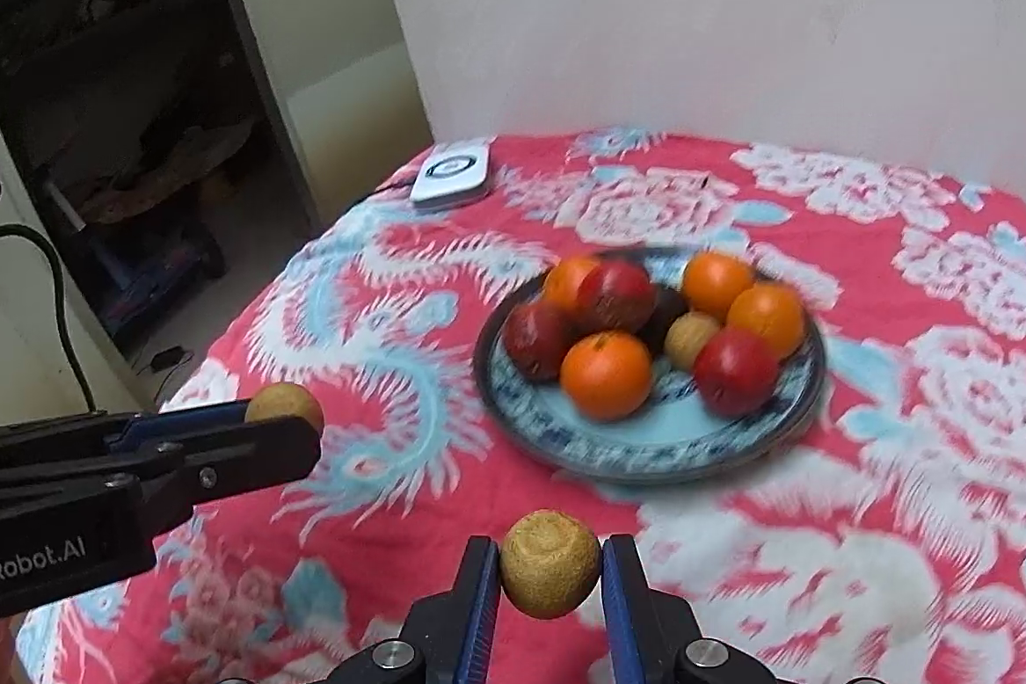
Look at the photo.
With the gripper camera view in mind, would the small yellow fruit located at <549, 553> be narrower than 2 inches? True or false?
True
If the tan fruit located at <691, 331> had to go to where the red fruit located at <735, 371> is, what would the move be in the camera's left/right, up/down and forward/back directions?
0.4 inches right, 0.7 inches down, 1.0 inches back
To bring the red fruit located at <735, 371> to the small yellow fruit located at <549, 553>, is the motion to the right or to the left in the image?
Left
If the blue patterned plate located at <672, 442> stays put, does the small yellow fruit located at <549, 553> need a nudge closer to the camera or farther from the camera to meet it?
Farther
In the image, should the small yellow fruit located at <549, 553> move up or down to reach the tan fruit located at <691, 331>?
Up
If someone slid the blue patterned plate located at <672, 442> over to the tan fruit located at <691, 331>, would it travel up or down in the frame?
Up
